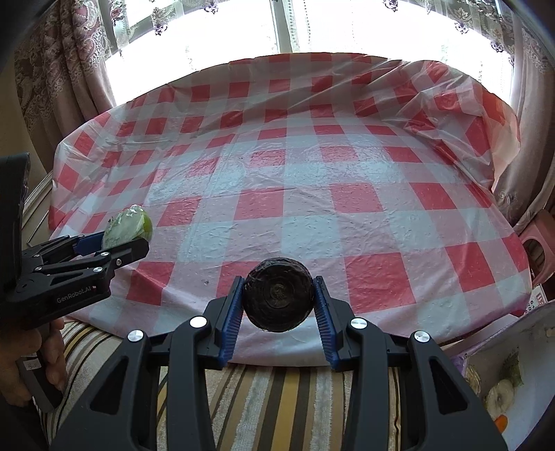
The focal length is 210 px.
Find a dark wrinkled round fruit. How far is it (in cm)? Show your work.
Location: (278, 290)
Endpoints: (278, 257), (278, 332)
Apparent size = 332 - 257 = 75 px
Physical size ≈ 4.0 cm
Distance = focal length * physical size / apparent size = 210 * 4.0 / 75 = 11.2 cm
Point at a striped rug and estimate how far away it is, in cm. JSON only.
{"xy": [261, 407], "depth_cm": 10.4}
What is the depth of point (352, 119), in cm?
42.6
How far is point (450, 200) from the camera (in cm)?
21.5
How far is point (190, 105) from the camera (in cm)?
49.4
